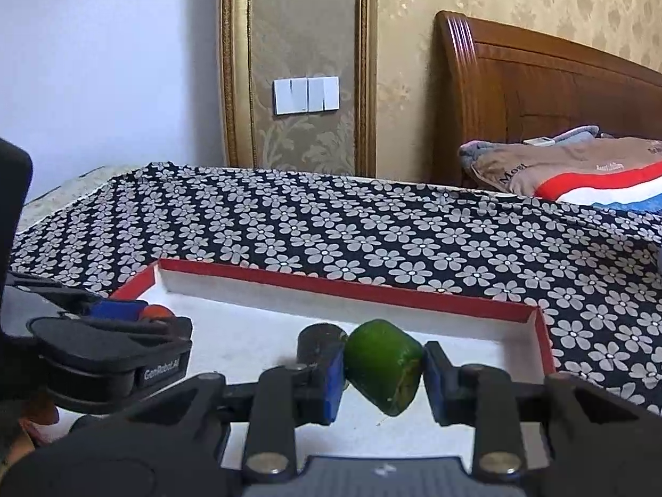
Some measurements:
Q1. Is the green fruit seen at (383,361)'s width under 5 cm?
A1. Yes

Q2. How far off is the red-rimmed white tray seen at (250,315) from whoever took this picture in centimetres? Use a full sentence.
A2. The z-distance from the camera to the red-rimmed white tray seen at (250,315) is 30.2 cm.

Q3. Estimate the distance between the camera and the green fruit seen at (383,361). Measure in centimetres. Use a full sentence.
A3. The green fruit seen at (383,361) is at a depth of 12.8 cm.

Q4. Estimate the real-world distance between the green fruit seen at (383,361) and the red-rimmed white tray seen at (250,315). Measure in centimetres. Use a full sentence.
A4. The direct distance between the green fruit seen at (383,361) and the red-rimmed white tray seen at (250,315) works out to 20.4 cm.

